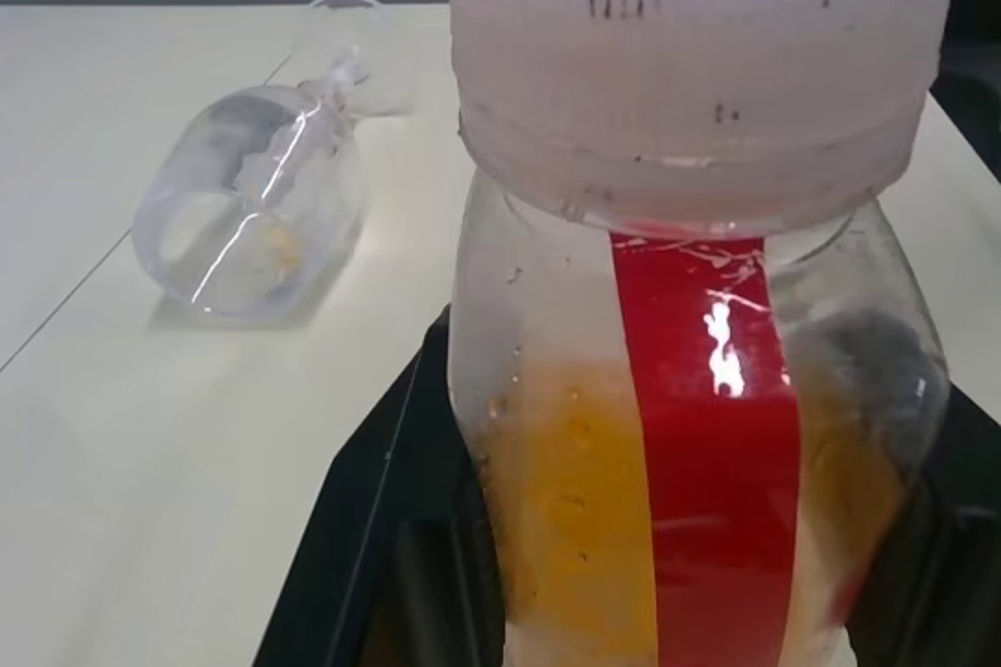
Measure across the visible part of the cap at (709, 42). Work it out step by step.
True size ≈ 4.0 cm
Opposite edges: (451, 45), (938, 40)
Size in the image = √((938 − 451)² + (45 − 40)²) = 487 px
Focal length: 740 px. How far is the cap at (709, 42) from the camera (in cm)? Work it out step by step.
Depth = focal length × true size / size in the image = 740 × 4.0 / 487 = 6.1 cm
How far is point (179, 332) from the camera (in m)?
0.269
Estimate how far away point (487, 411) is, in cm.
6.4
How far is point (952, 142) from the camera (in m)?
0.382
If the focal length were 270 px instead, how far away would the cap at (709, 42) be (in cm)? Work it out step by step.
Depth = focal length × true size / size in the image = 270 × 4.0 / 487 = 2.2 cm
